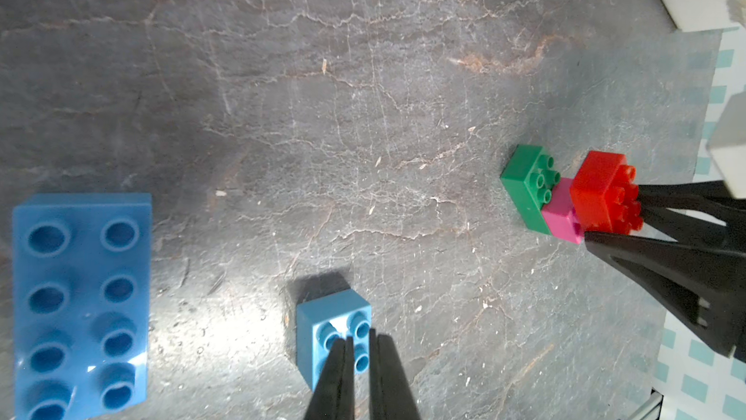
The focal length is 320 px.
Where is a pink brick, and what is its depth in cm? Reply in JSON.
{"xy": [562, 221], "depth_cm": 22.5}
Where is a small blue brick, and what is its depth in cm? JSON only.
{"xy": [316, 325], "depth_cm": 14.2}
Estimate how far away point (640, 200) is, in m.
0.210
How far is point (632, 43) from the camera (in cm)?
33.2
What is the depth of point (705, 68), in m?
0.493
